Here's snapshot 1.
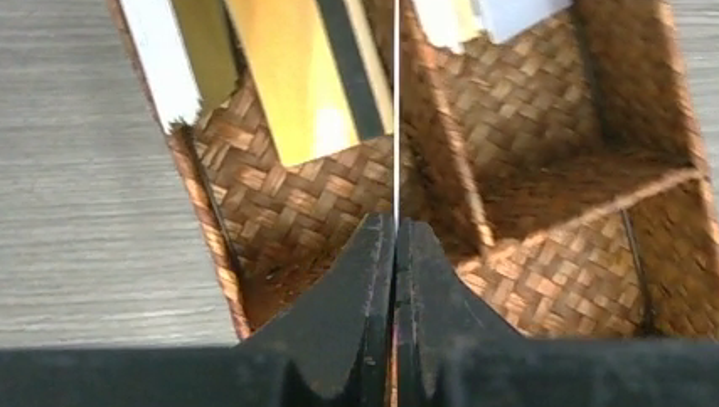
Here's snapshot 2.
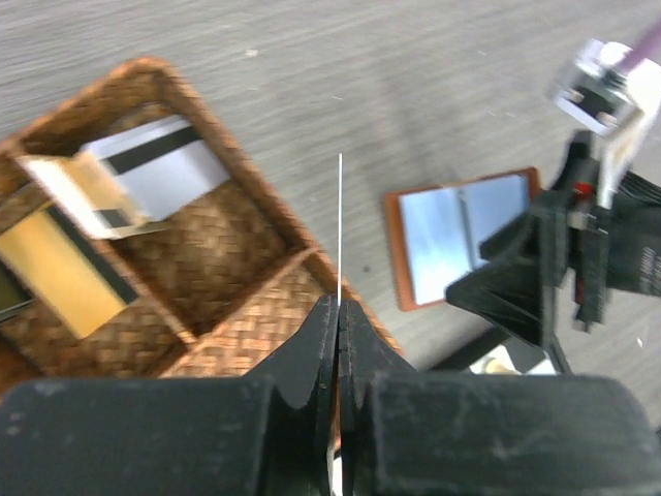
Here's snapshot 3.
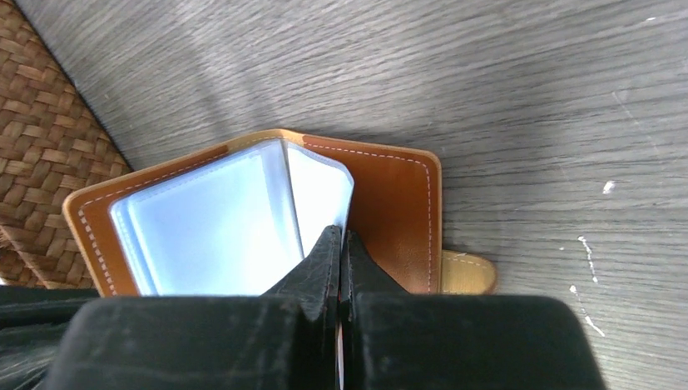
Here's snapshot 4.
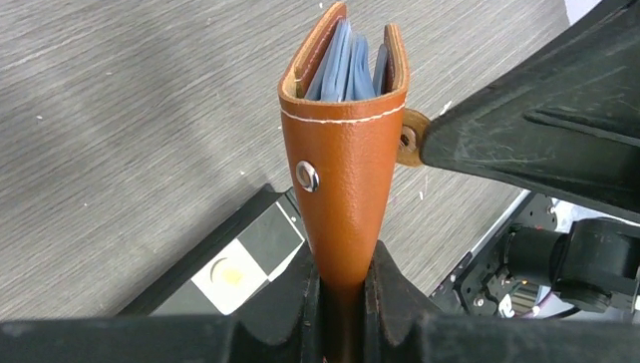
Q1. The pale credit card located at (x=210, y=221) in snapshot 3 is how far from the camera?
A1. 14.0 centimetres

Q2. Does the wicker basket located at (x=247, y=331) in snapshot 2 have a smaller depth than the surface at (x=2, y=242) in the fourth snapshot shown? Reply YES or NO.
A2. NO

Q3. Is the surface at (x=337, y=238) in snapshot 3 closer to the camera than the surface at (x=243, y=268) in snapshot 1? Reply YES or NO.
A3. YES

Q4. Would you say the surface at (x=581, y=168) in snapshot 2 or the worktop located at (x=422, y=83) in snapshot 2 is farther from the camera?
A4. the worktop located at (x=422, y=83) in snapshot 2

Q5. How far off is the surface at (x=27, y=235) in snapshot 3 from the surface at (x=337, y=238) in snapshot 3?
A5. 20.4 centimetres

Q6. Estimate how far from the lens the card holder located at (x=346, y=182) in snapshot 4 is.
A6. 8.7 centimetres

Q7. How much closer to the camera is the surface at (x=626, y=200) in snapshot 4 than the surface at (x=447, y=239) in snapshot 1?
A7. 17.5 centimetres

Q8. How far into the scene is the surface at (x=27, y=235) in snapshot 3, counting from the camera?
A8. 21.3 centimetres

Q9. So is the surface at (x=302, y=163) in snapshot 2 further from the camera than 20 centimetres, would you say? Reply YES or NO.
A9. YES

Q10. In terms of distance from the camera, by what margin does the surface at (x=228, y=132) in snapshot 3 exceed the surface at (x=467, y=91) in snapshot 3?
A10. 7.2 centimetres

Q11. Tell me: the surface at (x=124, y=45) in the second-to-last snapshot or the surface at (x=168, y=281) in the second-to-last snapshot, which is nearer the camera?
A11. the surface at (x=168, y=281) in the second-to-last snapshot

